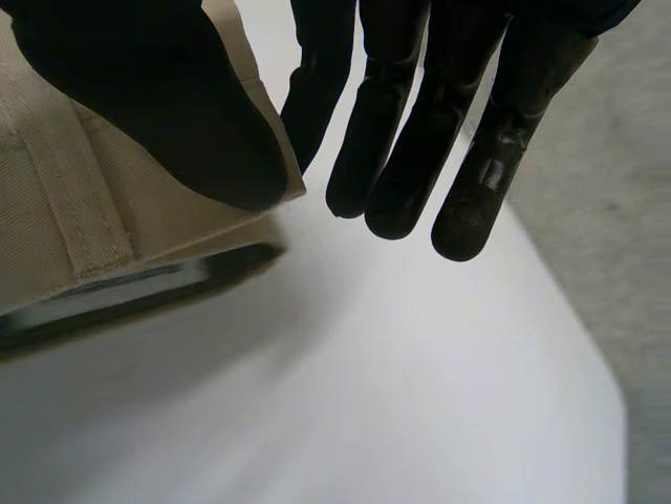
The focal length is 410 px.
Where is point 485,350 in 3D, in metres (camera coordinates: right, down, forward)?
(0.143, 0.095, 0.383)

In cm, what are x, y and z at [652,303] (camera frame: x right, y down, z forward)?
(42.7, 7.4, 54.4)

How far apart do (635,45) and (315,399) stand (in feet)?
1.810

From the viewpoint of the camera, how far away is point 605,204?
546mm

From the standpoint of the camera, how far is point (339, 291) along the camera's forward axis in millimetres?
287

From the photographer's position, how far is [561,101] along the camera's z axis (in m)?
0.543

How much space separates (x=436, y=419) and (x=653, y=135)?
454 mm

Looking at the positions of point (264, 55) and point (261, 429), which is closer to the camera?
point (261, 429)

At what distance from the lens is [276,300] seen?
24.9 centimetres

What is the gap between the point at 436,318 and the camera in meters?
0.350

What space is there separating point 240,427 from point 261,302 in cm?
6.8

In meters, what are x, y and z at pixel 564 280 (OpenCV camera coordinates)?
(0.340, 0.047, 0.600)

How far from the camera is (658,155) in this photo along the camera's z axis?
500mm

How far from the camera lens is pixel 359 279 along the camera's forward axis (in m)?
0.305

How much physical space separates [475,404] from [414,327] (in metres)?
0.086

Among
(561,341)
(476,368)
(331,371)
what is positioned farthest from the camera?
(561,341)

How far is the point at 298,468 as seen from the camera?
0.220 metres

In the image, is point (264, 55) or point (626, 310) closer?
point (264, 55)

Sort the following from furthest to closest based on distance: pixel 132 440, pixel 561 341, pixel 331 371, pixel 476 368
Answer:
pixel 561 341, pixel 476 368, pixel 331 371, pixel 132 440

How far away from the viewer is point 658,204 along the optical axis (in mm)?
512

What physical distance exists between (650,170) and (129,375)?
1.985ft

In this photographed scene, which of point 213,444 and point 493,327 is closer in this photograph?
point 213,444

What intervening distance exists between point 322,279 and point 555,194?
44.7cm
